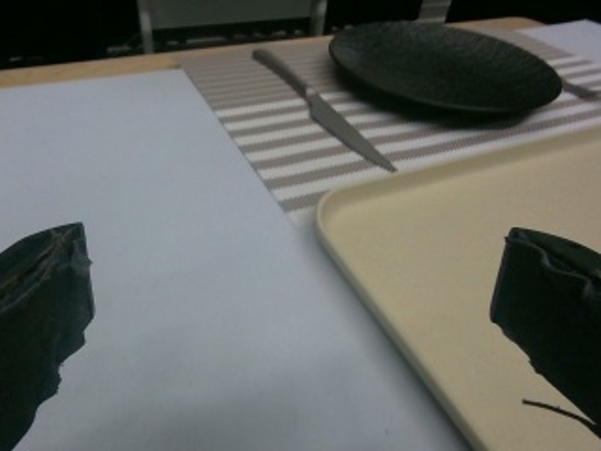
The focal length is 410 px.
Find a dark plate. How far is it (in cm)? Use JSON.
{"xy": [442, 66], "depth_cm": 40.8}
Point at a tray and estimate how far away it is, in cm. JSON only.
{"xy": [416, 226], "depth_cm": 23.9}
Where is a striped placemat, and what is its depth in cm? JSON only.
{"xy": [301, 162], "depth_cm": 28.9}
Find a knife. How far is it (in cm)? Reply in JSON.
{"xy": [327, 117], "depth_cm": 33.4}
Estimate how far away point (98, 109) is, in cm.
33.3
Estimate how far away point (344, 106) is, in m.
0.354
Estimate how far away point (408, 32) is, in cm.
45.0
